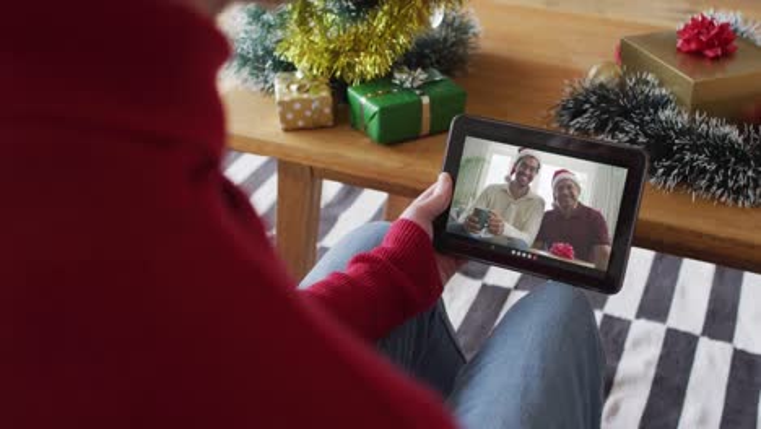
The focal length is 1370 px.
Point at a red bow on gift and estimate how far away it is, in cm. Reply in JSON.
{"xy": [706, 38], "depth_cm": 192.2}
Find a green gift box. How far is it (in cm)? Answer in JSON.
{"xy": [405, 104], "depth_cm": 189.2}
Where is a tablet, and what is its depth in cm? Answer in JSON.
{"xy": [542, 202], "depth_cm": 174.2}
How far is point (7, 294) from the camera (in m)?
1.035
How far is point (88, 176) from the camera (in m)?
1.036
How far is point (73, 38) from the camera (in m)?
1.037
